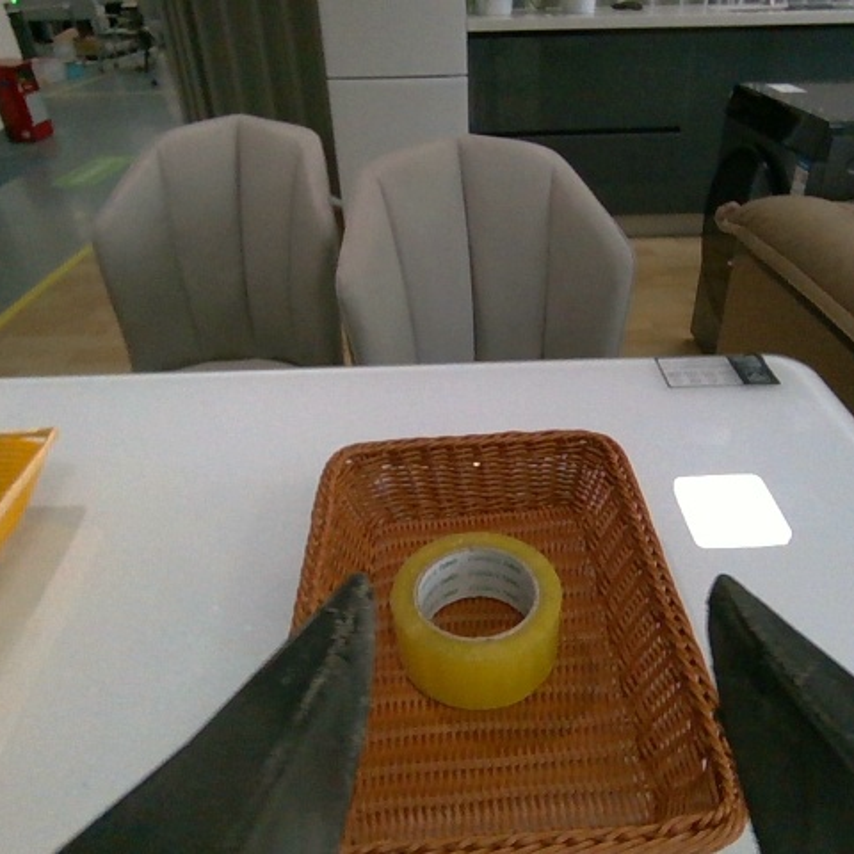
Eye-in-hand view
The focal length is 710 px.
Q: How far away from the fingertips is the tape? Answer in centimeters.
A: roughly 34.8 cm
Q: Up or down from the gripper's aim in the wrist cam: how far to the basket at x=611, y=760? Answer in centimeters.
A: 31.0 cm down
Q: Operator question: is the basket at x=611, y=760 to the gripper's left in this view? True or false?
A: false
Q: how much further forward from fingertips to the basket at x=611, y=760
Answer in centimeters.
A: roughly 19.1 cm
